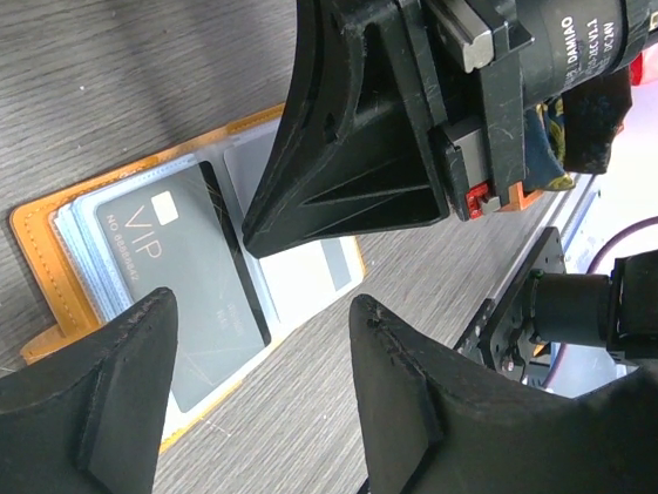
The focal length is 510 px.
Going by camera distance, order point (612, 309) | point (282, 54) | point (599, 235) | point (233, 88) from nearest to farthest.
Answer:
1. point (233, 88)
2. point (282, 54)
3. point (612, 309)
4. point (599, 235)

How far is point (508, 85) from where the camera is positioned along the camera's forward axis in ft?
0.43

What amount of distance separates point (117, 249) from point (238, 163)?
65 mm

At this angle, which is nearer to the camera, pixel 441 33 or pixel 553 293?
pixel 441 33

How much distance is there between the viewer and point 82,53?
0.17 m

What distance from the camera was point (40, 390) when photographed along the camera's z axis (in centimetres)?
7.2

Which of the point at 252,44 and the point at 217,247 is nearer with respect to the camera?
the point at 217,247

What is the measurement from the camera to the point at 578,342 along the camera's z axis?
0.46m

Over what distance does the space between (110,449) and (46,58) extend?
5.34 inches

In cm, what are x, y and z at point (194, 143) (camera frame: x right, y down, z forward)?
(-5.5, -4.2, 20.2)

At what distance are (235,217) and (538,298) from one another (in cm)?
34.5

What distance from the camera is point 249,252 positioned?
20.7cm

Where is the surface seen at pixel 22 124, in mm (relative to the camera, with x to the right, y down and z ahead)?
(-99, -40, 153)

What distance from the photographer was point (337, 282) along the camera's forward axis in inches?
10.03

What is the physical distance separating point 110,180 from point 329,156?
0.08 metres

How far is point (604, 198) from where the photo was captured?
726mm

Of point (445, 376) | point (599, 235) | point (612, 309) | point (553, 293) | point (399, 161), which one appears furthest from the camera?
point (599, 235)

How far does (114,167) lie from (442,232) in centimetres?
25.5

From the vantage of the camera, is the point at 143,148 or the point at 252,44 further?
the point at 252,44

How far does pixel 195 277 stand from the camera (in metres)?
0.19

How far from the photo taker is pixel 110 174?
0.17m

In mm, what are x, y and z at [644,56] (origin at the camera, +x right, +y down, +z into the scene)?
(303, -185, 523)

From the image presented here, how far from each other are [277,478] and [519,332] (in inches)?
10.90
